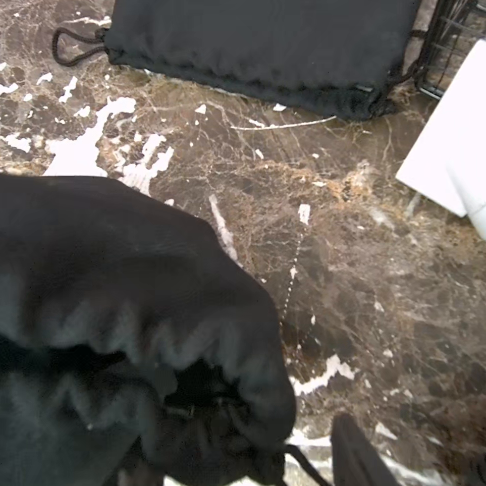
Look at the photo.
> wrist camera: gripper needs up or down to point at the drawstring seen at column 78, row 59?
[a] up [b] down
[a] up
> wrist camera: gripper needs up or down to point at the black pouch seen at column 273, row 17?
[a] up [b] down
[a] up
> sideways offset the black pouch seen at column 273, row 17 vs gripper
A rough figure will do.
14 mm right.
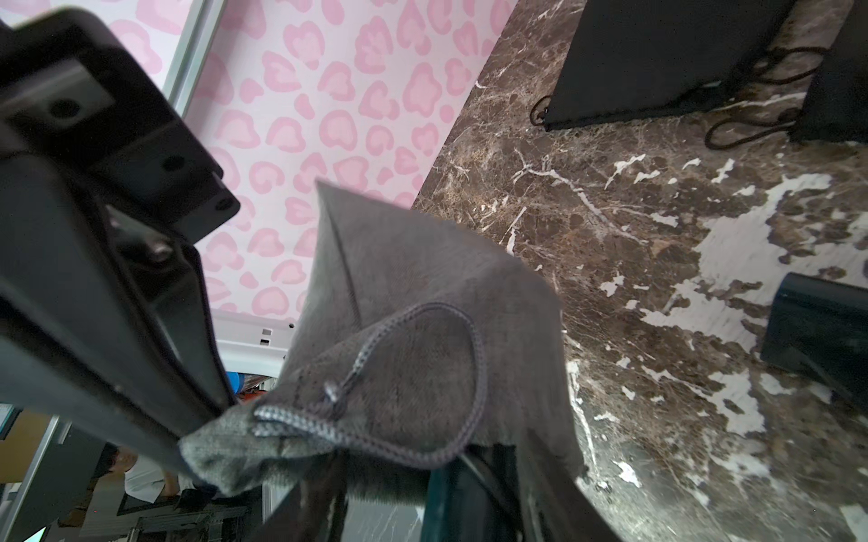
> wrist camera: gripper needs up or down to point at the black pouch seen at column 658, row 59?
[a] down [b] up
[b] up
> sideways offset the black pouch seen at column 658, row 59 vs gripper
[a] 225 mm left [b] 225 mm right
[b] 225 mm right
